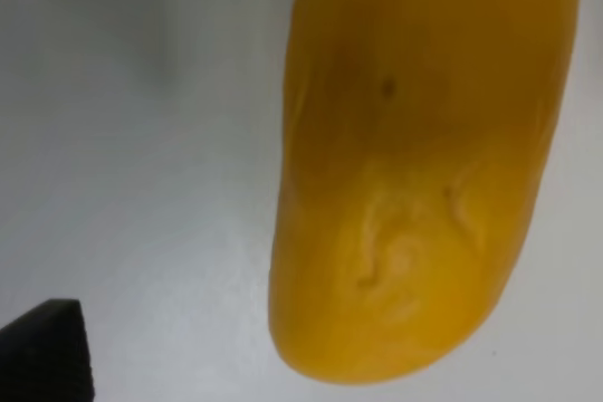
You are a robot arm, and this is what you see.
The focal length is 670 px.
* **the mango seen at (x=432, y=30) vertical displacement from gripper boresight, wrist camera:** Up by 5.5 centimetres
* **camera range to the mango seen at (x=432, y=30):** 11.0 centimetres
* **side shift to align with the mango seen at (x=432, y=30):** Right by 0.8 centimetres
